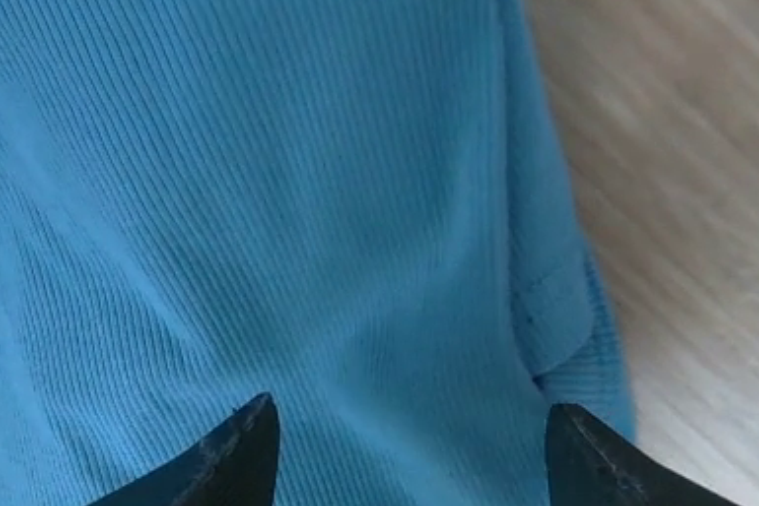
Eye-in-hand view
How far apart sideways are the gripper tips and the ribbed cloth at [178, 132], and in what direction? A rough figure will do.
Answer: left: 39 millimeters
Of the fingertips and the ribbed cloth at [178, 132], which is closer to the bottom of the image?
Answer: the fingertips
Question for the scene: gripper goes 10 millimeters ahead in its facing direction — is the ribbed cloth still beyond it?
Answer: yes
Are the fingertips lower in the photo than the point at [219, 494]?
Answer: no
